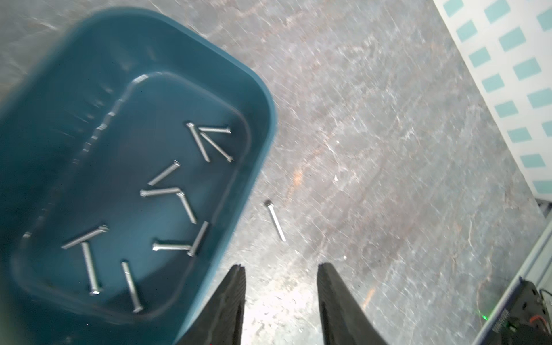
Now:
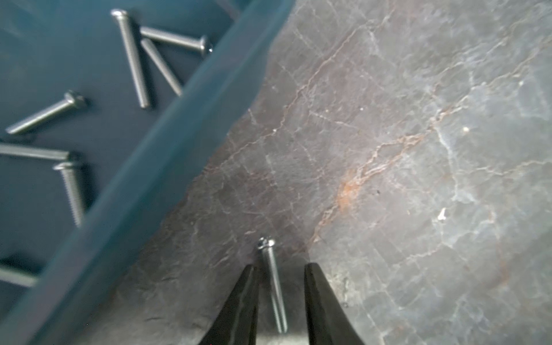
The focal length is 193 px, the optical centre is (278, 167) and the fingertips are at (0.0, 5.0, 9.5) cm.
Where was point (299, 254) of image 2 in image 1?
[283, 208]
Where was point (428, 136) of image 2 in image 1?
[324, 148]
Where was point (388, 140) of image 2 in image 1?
[309, 152]
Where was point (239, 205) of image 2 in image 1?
[254, 193]
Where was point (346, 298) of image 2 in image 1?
[306, 221]
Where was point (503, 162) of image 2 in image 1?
[354, 152]
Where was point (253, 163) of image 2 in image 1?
[257, 174]
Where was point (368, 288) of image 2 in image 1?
[314, 215]
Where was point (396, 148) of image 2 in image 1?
[313, 155]
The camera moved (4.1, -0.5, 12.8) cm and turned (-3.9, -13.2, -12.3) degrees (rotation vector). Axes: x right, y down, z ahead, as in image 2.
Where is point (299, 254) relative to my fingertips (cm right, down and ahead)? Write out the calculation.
In image 1: (283, 208)
Lens distortion: small
With the camera's turn undone = (283, 208) rotated by (3.9, 13.2, 12.3) degrees = (320, 200)
Shift in y = 200 - 254 = -54 px
Pixels from centre = 200 - 167 = 33 px
Depth = (focal length * move down - pixels from centre * move ahead) / shift = (193 * (-0.5) - 33 * 12.8) / (-54) = (-96.5 - 422.4) / (-54) = -518.9 / (-54) = 9.6 cm
Right of the camera: about 1.1 cm
Down from the camera: about 4.1 cm
From the fingertips = (right, down, depth) - fingertips = (1.1, 4.1, 9.6) - (0.0, 5.0, 9.5) = (1.1, -0.9, 0.1) cm
Would the fingertips close on that exact spot? yes
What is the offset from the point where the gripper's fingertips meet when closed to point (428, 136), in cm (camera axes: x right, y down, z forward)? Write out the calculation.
In image 1: (324, 148)
Lens distortion: small
With the camera's turn undone = (324, 148) rotated by (3.9, 13.2, 12.3) degrees = (380, 149)
Shift in x = 380 - 428 = -48 px
Pixels from centre = 380 - 278 = 102 px
Depth = (focal length * move right - pixels from centre * move ahead) / shift = (193 * 4.1 - 102 * 12.8) / (-48) = (791.3 - 1305.6) / (-48) = -514.3 / (-48) = 10.7 cm
Right of the camera = (x - centre x) * depth / focal length = (428 - 278) * 10.7 / 193 = 8.3 cm
Down from the camera = (y - centre y) * depth / focal length = (136 - 167) * 10.7 / 193 = -1.7 cm
From the fingertips = (right, down, depth) - fingertips = (8.3, -1.7, 10.7) - (0.0, 5.0, 9.5) = (8.3, -6.7, 1.2) cm
Would the fingertips close on that exact spot? no
